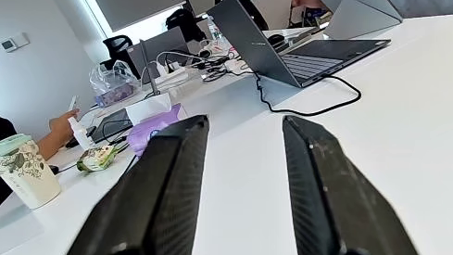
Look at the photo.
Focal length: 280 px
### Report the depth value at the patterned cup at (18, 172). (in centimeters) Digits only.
53.1

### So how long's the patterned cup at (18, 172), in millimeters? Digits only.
151

